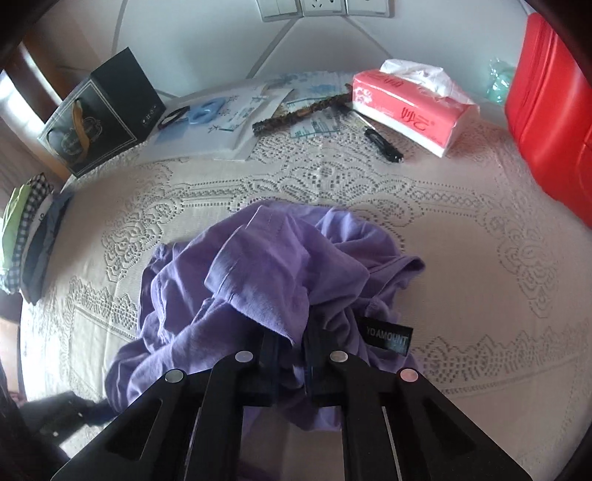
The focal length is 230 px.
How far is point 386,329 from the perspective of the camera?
4.26 inches

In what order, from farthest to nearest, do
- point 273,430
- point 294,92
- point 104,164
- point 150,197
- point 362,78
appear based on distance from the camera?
point 104,164
point 294,92
point 150,197
point 362,78
point 273,430

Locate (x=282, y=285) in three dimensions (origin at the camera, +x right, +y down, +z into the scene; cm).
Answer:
(-0.4, 1.4, 9.2)

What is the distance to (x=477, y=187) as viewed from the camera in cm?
16.0

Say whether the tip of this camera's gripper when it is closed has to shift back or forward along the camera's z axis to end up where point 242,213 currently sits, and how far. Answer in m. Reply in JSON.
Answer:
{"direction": "forward", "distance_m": 0.050}

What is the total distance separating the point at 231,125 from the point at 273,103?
6.6cm

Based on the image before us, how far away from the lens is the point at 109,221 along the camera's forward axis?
0.244 meters

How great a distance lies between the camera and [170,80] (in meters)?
0.412

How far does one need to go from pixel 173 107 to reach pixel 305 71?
0.294m

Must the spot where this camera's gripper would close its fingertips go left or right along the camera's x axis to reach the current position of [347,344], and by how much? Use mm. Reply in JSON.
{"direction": "right", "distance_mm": 28}

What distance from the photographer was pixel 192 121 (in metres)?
0.278

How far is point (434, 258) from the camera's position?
147 mm

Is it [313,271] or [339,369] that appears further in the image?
[313,271]

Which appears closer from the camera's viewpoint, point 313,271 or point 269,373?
point 269,373

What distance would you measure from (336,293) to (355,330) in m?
0.023

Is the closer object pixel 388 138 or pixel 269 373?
pixel 269 373

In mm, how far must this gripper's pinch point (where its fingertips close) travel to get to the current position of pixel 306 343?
44

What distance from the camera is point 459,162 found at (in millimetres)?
174

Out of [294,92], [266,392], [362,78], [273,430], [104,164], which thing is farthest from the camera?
[104,164]

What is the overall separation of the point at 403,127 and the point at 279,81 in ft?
0.756

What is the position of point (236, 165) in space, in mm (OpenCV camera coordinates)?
(-57, -91, 222)

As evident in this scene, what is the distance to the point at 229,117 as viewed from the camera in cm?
26.3

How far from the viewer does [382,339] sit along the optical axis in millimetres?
109

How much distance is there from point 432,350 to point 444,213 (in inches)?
4.33

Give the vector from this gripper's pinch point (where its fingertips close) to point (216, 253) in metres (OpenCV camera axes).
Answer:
(-0.056, -0.036, 0.031)

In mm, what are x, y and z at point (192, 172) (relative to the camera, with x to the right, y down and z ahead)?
(-115, -91, 235)

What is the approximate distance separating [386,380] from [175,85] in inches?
27.66
